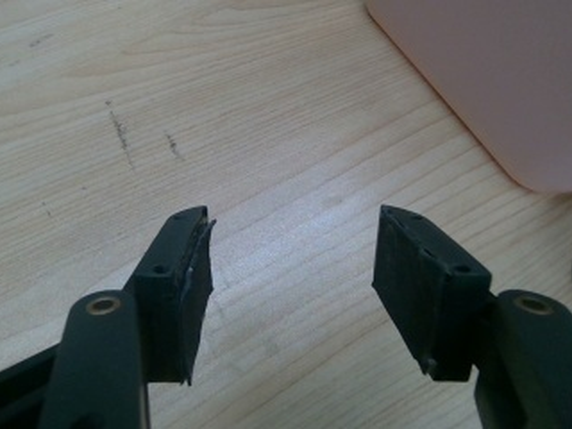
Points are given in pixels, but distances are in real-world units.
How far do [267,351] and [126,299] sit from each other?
0.097m

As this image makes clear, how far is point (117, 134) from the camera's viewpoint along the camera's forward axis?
181mm

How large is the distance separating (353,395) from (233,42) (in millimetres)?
177

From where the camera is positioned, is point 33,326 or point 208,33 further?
point 208,33

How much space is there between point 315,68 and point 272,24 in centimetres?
3.6

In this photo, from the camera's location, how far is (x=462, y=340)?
77mm

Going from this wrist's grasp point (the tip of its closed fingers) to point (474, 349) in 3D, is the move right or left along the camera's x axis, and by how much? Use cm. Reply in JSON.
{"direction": "right", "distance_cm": 3.6}

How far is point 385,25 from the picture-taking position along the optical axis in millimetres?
204

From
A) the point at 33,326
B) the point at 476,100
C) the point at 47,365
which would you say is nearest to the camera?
the point at 47,365

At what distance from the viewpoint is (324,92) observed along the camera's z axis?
196 mm

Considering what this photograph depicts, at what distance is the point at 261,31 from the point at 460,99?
105 millimetres

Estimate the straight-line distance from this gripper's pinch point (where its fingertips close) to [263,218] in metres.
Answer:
0.059

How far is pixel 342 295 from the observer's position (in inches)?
6.44

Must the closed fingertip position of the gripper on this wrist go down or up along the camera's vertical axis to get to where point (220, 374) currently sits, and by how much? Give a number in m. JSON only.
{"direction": "down", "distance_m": 0.055}

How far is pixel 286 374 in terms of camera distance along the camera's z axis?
0.152 meters

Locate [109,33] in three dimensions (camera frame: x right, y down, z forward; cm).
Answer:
(-9.4, -9.8, 20.0)

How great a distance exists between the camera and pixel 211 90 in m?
0.192

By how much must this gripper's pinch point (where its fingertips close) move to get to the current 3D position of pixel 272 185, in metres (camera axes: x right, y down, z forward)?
(-0.007, -0.021, 0.064)

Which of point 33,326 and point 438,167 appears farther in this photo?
point 438,167

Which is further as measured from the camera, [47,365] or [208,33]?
[208,33]

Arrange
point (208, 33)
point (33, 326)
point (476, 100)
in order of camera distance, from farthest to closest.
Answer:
point (208, 33), point (476, 100), point (33, 326)

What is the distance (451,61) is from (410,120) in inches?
1.19

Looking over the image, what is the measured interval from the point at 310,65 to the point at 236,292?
0.121m

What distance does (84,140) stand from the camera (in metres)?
0.179

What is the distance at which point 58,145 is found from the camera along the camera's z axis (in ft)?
0.582

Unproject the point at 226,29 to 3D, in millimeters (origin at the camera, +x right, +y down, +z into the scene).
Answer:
(-32, -99, 205)

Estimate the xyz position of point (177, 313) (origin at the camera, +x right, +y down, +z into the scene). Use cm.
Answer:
(-2.1, 1.9, 7.2)
